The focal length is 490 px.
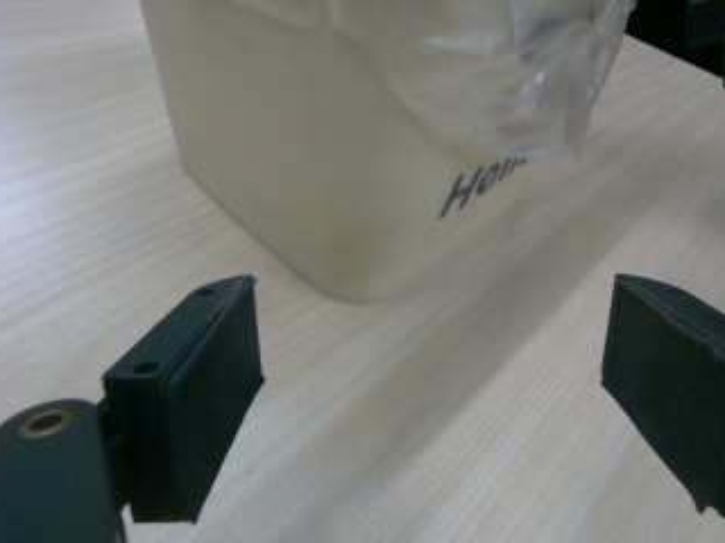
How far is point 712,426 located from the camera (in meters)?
0.066

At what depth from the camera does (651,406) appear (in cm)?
7.9

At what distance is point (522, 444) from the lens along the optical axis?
0.567 feet

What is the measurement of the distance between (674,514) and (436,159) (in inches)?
5.77

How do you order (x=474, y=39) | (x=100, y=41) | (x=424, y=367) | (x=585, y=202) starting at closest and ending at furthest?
(x=474, y=39)
(x=424, y=367)
(x=585, y=202)
(x=100, y=41)

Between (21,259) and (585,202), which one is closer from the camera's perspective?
(21,259)

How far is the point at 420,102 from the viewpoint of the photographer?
0.130m

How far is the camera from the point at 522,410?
182 mm

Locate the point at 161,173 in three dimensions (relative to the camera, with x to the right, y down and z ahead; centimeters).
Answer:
(-9.6, -4.8, 24.5)

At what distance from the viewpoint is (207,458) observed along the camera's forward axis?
3.01 inches

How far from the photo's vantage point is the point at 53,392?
0.168 meters

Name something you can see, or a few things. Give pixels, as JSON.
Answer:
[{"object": "clear plastic liner", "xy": [506, 69]}]

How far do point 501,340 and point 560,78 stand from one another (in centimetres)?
10.5

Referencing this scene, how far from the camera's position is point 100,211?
0.734ft

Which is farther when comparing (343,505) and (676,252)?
(676,252)

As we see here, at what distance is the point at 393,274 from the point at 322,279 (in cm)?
2.9

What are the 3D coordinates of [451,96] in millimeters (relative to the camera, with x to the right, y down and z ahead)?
(24, -47, 131)

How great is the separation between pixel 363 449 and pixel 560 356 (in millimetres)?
92
